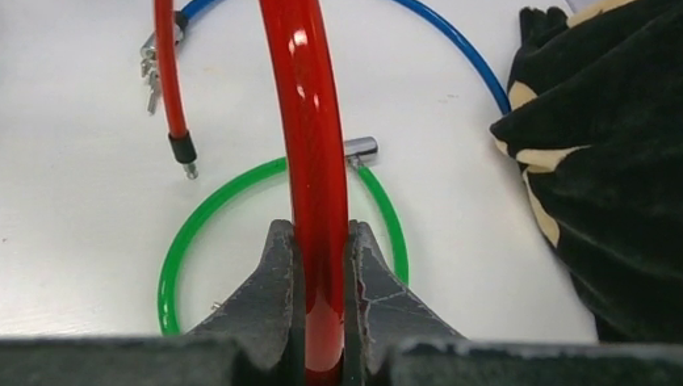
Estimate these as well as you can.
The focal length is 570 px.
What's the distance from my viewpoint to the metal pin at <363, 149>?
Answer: 521 mm
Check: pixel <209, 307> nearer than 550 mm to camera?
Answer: yes
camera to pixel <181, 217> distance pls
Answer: 459 mm
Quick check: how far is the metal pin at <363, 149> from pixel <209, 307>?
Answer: 197 mm
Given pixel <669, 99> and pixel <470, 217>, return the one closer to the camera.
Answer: pixel <669, 99>
